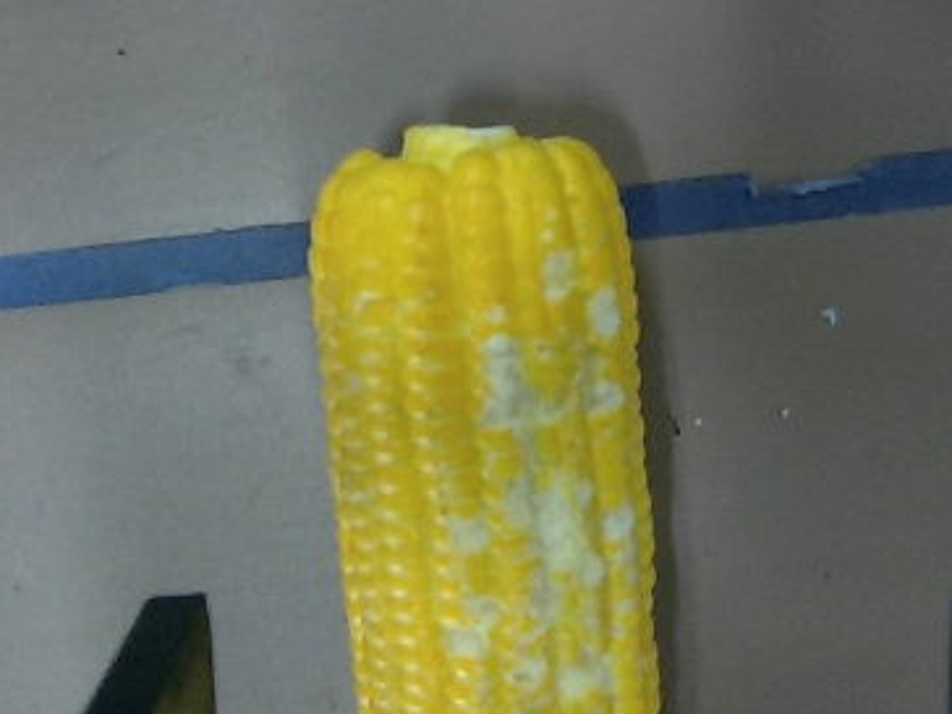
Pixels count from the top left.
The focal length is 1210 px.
**Question:** Left or right of the claw is the corn at (466,260)?
**Answer:** Left for the corn at (466,260).

**Question:** Along the viewing direction, how far away is the corn at (466,260)? Round it.
**Answer:** It's about 18 centimeters away.

**Question:** Vertical misalignment, gripper frame, to the corn at (466,260): how much and which way? Round it.
**Answer:** 4 centimeters up in the wrist view.

